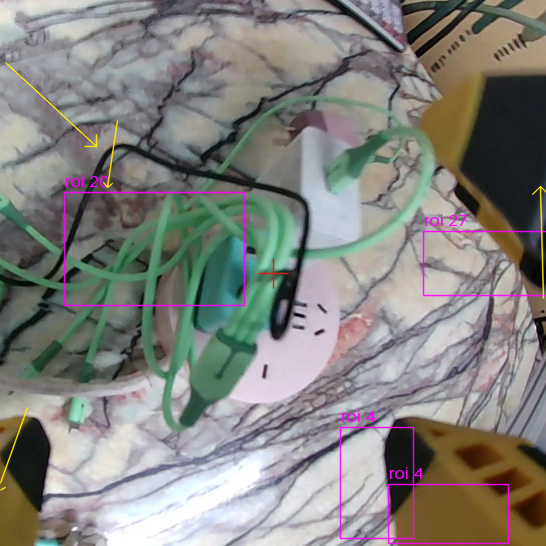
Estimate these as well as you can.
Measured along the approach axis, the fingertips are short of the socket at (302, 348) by 0.102m.
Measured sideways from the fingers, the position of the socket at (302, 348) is 0.054m right.
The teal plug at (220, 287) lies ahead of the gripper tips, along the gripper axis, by 0.072m.
